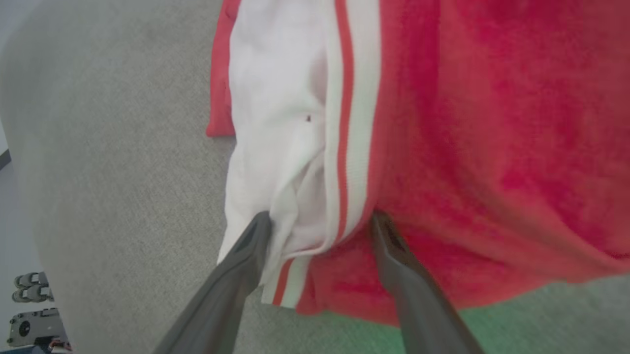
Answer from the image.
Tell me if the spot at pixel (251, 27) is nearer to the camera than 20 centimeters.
Yes

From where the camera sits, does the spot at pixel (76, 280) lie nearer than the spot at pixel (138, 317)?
No

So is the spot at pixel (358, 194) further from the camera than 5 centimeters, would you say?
Yes

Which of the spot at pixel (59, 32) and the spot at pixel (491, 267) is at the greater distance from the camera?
The spot at pixel (59, 32) is the farther one.

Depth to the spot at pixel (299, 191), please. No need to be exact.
Around 9 centimeters.

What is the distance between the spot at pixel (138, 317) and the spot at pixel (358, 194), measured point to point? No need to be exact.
Around 14 centimeters, point to point.

